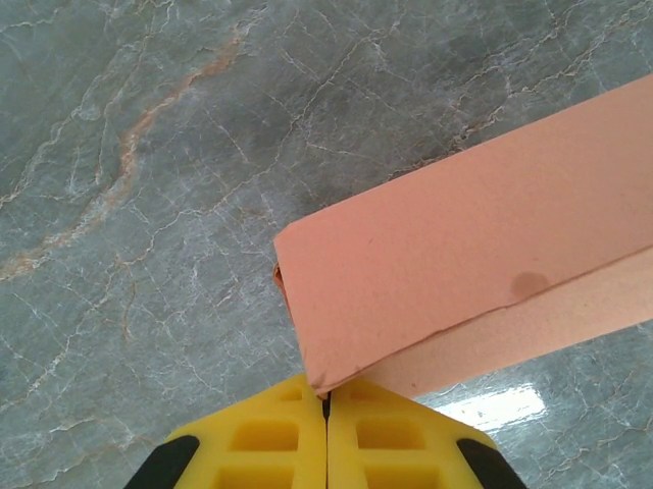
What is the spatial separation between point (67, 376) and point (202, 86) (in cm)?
15.8

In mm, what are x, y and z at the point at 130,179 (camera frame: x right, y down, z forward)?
(-92, -31, 191)

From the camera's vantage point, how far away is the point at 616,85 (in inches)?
7.34

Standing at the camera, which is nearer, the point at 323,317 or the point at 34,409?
the point at 323,317

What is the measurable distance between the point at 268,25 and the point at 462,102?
0.319 ft

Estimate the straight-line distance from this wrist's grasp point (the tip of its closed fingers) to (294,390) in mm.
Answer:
16

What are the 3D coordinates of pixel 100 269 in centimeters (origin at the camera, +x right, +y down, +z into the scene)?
(-10.8, 1.2, 19.5)

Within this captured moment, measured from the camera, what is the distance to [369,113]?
188mm

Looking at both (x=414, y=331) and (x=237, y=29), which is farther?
(x=237, y=29)

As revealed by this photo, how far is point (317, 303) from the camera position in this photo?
8.6 centimetres

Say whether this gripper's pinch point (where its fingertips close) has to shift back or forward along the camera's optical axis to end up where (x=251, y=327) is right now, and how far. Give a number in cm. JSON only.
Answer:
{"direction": "forward", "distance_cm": 10.4}

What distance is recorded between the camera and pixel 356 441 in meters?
0.06

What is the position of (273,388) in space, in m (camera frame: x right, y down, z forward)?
(-0.010, 0.029, 0.081)

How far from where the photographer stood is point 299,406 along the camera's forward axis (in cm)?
7.3

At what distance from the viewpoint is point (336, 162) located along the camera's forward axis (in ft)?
0.62

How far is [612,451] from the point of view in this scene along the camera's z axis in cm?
20.2

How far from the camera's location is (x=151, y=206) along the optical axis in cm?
19.2

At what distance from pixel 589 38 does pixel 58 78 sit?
24.9 centimetres

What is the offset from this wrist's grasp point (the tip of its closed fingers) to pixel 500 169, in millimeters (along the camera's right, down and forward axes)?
(41, -52, 0)

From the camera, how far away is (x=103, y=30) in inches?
7.29

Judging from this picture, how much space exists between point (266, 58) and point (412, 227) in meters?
0.13

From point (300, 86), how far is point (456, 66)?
0.07 m

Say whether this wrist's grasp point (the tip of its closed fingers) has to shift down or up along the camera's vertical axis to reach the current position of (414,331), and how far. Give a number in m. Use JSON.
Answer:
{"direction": "up", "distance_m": 0.018}

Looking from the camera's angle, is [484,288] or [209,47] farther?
[209,47]
